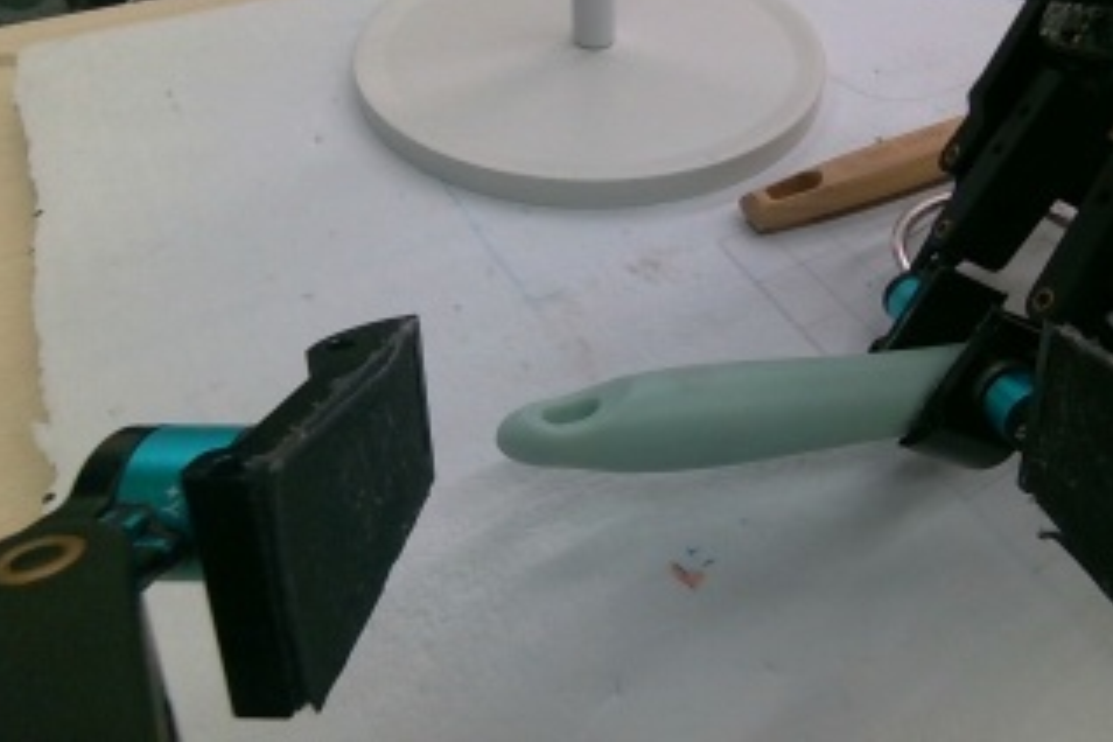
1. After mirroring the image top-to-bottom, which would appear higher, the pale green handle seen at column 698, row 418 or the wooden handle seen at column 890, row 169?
the pale green handle
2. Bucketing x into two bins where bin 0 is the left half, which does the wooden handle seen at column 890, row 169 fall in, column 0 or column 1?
column 1
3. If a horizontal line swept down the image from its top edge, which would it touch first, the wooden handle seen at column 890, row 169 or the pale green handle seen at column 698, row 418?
the wooden handle
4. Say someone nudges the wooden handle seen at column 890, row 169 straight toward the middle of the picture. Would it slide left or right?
left
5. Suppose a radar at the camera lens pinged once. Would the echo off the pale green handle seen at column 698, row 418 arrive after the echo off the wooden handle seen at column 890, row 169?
no
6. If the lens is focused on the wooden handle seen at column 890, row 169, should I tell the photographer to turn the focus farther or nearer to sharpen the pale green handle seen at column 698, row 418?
nearer
